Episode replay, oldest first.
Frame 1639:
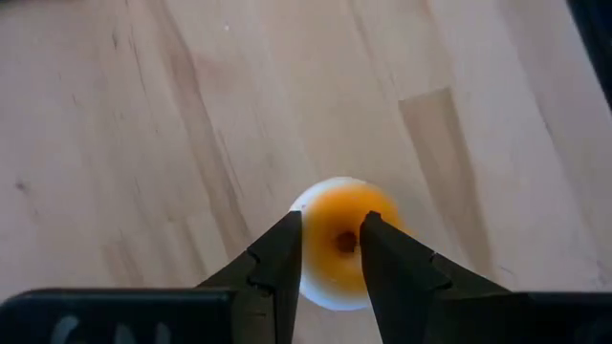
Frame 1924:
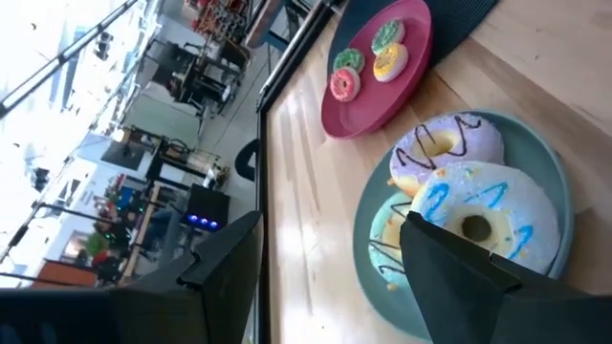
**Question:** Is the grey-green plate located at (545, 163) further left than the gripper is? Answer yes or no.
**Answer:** No

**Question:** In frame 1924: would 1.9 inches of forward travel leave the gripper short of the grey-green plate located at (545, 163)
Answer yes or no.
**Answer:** Yes

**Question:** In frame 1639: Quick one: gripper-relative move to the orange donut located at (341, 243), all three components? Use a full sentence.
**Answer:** Seen from the gripper's frame, the fingertips reach the orange donut located at (341, 243) by moving 0.1 inches right, 0.1 inches down and 0.2 inches back.

